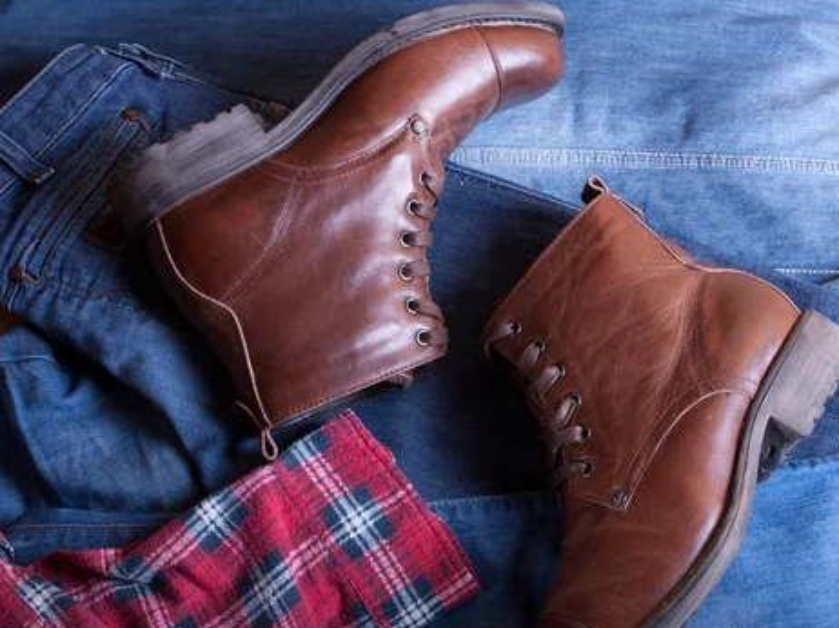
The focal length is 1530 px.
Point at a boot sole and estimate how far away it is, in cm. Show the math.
Position in the image: (256, 146)
Opposite edges: (118, 204), (547, 4)
Apparent span = sqrt((547 - 118)^2 + (204 - 4)^2) = 473 px
Real span ≈ 29.5 cm
Depth = focal length * real span / apparent span = 1530 * 29.5 / 473 = 95.4 cm
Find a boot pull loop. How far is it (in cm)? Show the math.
Position in the image: (605, 191)
Opposite edges: (583, 186), (643, 213)
Apparent span = sqrt((643 - 583)^2 + (213 - 186)^2) = 66 px
Real span ≈ 4.2 cm
Depth = focal length * real span / apparent span = 1530 * 4.2 / 66 = 97.4 cm
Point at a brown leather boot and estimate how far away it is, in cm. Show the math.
Position in the image: (333, 209)
Opposite edges: (217, 347), (511, 2)
Apparent span = sqrt((511 - 217)^2 + (347 - 2)^2) = 453 px
Real span ≈ 28.6 cm
Depth = focal length * real span / apparent span = 1530 * 28.6 / 453 = 96.6 cm
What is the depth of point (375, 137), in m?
0.956
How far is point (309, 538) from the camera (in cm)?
95.9
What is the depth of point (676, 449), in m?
0.913
